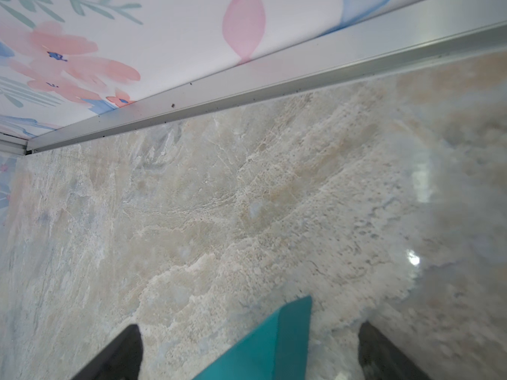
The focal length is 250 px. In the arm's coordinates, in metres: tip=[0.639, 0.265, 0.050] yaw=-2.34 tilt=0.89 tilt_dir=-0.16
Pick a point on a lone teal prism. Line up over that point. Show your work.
Lone teal prism: pixel (260, 366)
Where the gripper would land: (255, 337)
Gap right in the picture ≈ 0.003 m
Gap up in the picture ≈ -0.009 m
Picture right, in the arm's axes = (cos(yaw), sin(yaw)) = (cos(-2.34), sin(-2.34)) = (-0.696, -0.718)
Picture up, in the arm's axes = (-sin(yaw), cos(yaw)) = (0.718, -0.696)
Move = gap right * picture right + gap up * picture up = 0.003 * (-0.696, -0.718) + (-0.009) * (0.718, -0.696) = (-0.009, 0.004) m
Goal = tip + move = (0.639, 0.265) + (-0.009, 0.004) = (0.630, 0.269) m
Length of the move = sqrt((-0.009)^2 + 0.004^2) = 0.010 m
Lined up to begin with (within 0.02 m)? 0.010 < 0.02, so yes
